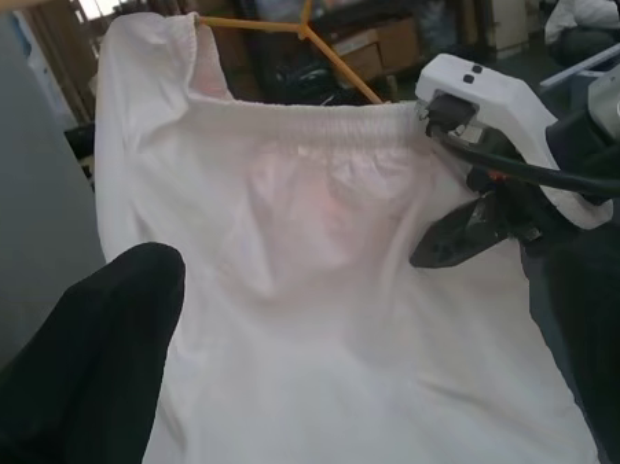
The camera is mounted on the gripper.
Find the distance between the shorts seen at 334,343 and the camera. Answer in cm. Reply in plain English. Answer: 35.6 cm from the camera.
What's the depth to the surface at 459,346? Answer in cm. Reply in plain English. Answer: Its depth is about 34.2 cm.
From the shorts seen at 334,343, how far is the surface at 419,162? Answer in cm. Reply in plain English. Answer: The distance is about 13.3 cm.
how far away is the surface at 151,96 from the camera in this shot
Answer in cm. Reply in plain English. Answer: It's about 33.4 cm away.
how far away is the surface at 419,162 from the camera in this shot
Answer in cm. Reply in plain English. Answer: The camera is 30.1 cm from the surface at 419,162.
